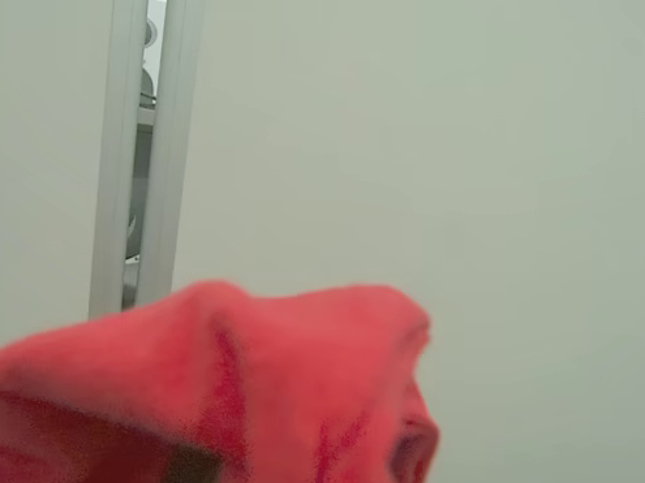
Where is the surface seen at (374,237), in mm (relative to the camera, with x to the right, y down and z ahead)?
(57, -3, 713)

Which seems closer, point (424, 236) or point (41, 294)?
point (41, 294)

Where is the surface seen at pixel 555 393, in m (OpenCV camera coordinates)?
(0.302, 0.200, 0.851)

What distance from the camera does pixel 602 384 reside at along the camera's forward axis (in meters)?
0.883

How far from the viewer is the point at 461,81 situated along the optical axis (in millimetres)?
724

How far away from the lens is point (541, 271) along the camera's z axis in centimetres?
81.1

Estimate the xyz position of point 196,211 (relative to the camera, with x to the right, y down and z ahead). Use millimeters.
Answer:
(-126, -30, 634)

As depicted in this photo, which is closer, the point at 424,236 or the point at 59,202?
the point at 59,202

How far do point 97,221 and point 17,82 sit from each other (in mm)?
144

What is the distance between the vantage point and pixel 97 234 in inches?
23.76

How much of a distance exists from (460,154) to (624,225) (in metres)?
0.268

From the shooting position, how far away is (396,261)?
728mm

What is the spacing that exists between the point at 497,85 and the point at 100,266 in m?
0.474

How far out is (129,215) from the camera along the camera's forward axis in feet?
2.026

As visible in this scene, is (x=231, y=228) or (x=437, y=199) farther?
(x=437, y=199)

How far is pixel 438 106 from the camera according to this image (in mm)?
717

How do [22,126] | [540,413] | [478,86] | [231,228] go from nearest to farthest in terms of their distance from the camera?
[22,126] < [231,228] < [478,86] < [540,413]

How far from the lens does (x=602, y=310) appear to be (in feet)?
2.824

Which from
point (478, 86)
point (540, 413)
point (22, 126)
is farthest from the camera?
point (540, 413)

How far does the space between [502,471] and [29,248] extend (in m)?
0.642

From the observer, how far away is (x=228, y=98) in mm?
627

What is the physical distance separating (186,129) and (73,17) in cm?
14.2

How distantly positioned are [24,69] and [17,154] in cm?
7.6
